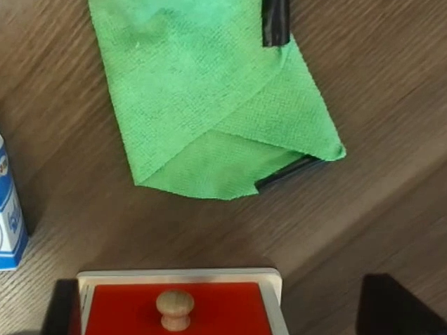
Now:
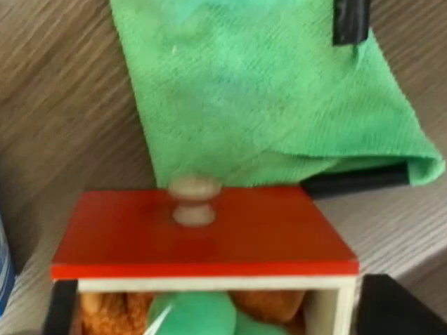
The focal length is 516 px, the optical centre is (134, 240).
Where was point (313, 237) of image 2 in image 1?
moved
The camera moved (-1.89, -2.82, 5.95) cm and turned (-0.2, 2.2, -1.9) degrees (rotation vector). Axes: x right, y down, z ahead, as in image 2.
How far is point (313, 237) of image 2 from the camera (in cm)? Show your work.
Match in image 1: it moved, so can't triangulate
Estimated depth ≈ 20.5 cm
